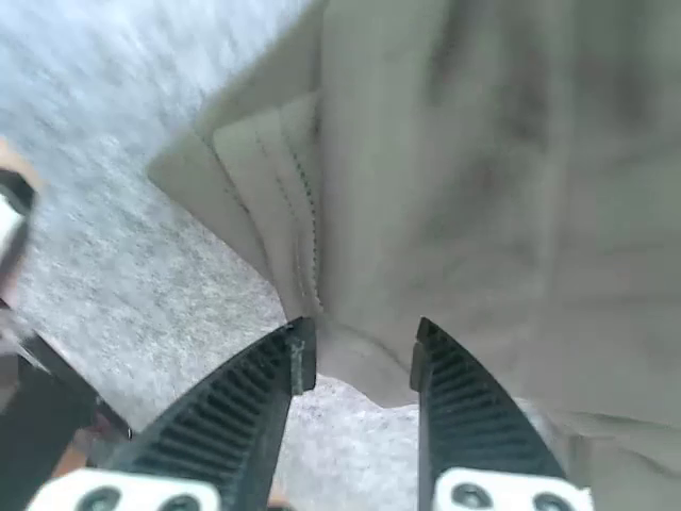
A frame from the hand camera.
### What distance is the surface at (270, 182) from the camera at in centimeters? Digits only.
12.9

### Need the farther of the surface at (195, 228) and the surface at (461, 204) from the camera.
surface at (195, 228)

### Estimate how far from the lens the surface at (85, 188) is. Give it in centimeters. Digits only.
14.3

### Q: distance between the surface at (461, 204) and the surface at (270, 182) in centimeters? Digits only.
5.1

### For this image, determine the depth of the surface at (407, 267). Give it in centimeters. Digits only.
14.1

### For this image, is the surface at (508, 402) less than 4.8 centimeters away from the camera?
No.

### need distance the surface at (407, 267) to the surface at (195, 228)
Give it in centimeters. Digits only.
6.7

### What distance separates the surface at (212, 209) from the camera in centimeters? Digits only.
14.2

